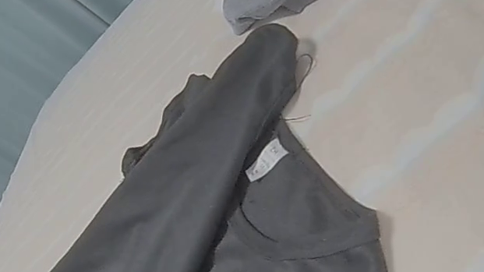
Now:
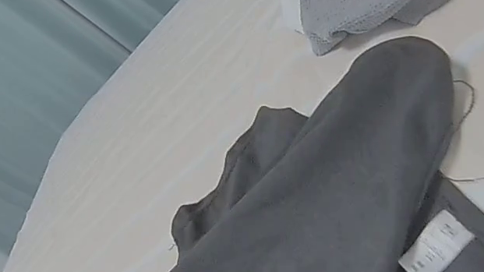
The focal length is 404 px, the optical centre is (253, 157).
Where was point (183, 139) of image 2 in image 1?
[139, 101]
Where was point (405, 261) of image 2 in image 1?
[249, 170]
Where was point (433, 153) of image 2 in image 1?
[275, 102]
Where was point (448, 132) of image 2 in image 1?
[289, 89]
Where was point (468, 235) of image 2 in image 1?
[284, 152]
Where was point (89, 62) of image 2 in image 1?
[71, 35]
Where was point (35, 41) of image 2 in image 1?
[19, 14]
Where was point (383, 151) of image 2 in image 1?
[245, 101]
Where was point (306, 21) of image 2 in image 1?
[225, 9]
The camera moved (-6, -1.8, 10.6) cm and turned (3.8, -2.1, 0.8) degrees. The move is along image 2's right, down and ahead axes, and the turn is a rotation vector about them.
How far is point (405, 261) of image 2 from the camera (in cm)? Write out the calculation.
Match in image 1: (249, 170)
Lens distortion: too large to triangulate
Depth: about 17.3 cm
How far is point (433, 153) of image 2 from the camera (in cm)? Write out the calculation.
Match in image 1: (275, 102)
Lens distortion: too large to triangulate
Depth: about 18.1 cm
